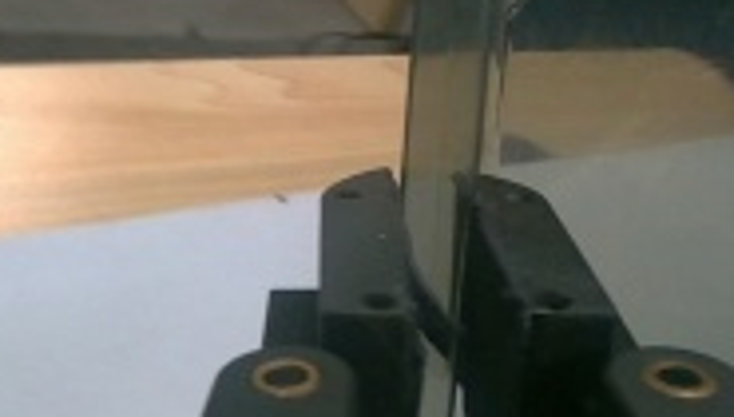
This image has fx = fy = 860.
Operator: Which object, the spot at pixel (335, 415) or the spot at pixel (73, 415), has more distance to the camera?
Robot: The spot at pixel (73, 415)
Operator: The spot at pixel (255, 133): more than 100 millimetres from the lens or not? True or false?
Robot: True
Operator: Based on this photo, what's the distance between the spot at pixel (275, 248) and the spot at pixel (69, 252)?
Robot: 60 millimetres
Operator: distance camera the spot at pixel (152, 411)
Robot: 196 millimetres
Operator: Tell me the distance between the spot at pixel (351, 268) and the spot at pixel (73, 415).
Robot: 122 millimetres
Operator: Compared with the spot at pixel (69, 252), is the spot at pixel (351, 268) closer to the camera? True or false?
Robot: True
